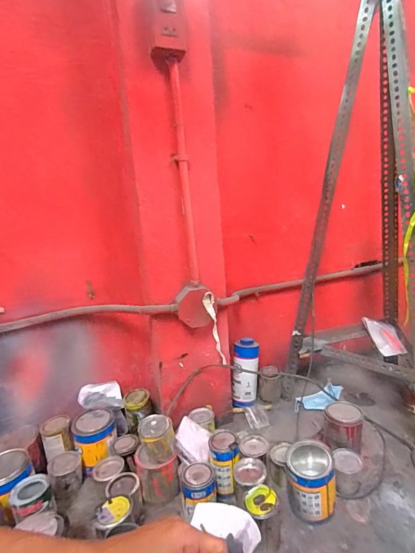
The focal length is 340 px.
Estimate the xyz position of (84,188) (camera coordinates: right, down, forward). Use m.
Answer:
(-0.309, -0.228, 0.909)

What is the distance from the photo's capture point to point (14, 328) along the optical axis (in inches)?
35.13

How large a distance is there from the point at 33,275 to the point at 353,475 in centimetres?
92.6

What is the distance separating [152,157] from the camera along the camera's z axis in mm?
815

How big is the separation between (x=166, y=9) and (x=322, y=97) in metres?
0.54

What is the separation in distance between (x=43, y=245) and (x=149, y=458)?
1.902 feet

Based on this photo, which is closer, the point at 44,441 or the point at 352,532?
the point at 352,532

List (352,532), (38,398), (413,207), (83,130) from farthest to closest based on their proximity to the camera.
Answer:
(38,398), (83,130), (413,207), (352,532)

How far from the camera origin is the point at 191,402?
3.127 ft

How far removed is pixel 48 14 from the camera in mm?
782

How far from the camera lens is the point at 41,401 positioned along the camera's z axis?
95.8 cm

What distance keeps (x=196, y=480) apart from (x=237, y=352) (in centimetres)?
42.9

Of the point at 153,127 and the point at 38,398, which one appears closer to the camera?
the point at 153,127

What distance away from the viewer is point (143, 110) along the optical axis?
794 mm

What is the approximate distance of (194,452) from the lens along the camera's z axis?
2.657 ft

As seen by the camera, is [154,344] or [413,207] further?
[154,344]

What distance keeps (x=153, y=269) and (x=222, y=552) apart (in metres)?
0.64

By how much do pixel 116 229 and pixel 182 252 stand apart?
0.681 feet

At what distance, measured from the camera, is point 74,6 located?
0.78 m

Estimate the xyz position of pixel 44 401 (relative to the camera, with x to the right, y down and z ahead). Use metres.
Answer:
(-0.424, 0.330, 0.959)

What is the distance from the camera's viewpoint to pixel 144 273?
0.87 meters

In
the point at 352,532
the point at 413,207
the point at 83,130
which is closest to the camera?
the point at 352,532

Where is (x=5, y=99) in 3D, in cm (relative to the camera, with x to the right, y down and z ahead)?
(-44.4, -39.9, 80.7)
